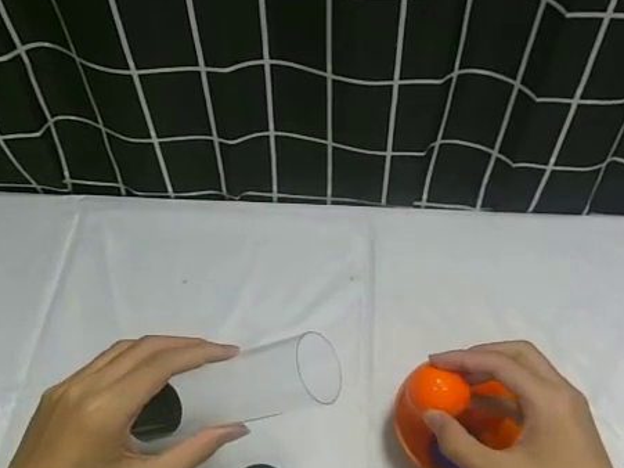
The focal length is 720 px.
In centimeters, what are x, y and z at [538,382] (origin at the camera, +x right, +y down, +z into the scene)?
(13.2, 9.6, 41.5)

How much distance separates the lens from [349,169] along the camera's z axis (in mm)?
672

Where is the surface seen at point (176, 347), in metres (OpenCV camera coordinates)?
(-0.075, 0.070, 0.399)

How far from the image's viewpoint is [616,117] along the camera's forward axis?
0.575 meters

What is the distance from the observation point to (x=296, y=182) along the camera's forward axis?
0.695 meters

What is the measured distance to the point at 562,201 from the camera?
2.188 feet

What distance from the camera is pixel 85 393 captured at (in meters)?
0.380

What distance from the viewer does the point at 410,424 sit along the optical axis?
1.574 feet

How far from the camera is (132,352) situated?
40.3 centimetres

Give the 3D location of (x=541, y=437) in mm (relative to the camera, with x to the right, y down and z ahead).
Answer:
(131, 128, 403)

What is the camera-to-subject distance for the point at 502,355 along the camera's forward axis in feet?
1.458

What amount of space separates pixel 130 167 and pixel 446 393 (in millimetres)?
408

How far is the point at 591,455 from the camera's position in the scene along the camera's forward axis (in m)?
0.401
